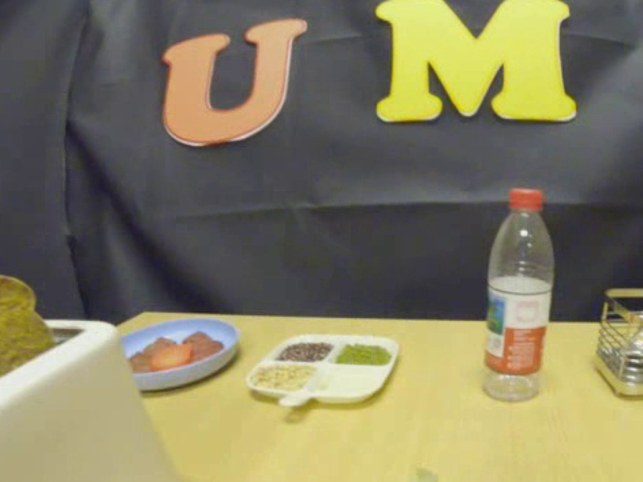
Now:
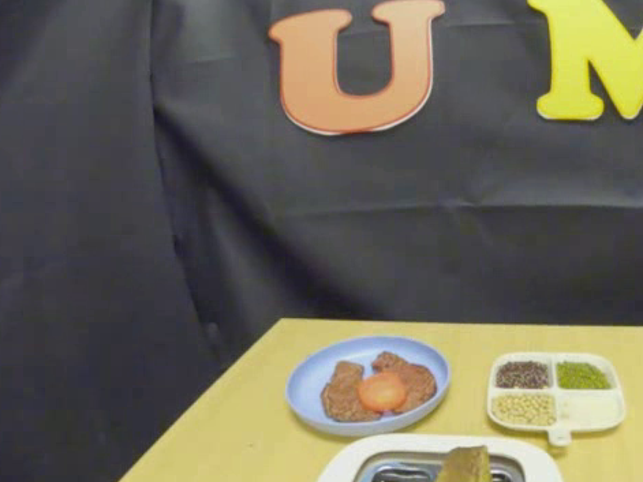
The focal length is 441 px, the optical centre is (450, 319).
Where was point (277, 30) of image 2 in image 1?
[169, 54]
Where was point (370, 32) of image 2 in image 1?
[242, 52]
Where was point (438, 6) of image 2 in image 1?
[301, 25]
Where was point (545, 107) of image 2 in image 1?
[384, 110]
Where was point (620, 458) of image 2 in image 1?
[358, 430]
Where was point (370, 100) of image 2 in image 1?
[232, 113]
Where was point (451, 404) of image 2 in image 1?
[227, 375]
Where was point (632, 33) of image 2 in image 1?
[474, 32]
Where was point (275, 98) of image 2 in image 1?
[159, 114]
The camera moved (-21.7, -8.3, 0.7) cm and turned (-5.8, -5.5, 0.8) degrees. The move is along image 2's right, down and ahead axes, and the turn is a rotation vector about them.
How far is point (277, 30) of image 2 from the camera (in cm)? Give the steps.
Same point in image 1: (169, 54)
Lens distortion: too large to triangulate
Estimated depth ≈ 57.6 cm
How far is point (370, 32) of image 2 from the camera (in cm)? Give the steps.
Same point in image 1: (242, 52)
Lens distortion: too large to triangulate
Estimated depth ≈ 58.7 cm
